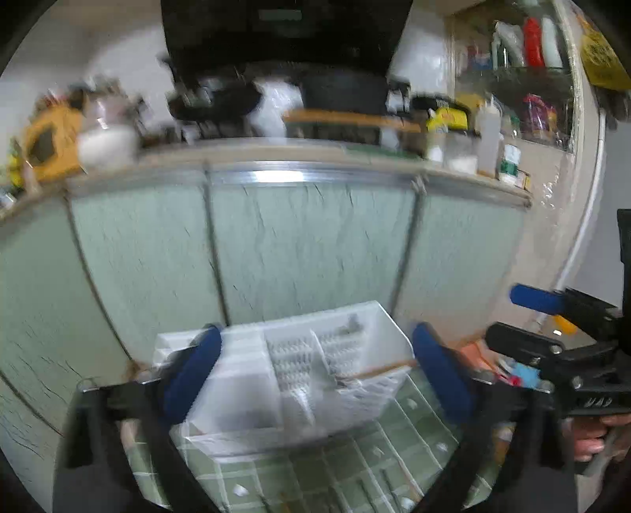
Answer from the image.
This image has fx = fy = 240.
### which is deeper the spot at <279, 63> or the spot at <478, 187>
spot at <279, 63>

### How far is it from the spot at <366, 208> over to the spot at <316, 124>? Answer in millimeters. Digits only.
384

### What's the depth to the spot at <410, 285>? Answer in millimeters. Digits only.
598

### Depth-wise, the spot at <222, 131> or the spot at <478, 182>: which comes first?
spot at <478, 182>

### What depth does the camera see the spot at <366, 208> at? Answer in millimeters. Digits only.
499

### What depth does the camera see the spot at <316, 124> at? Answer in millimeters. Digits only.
684

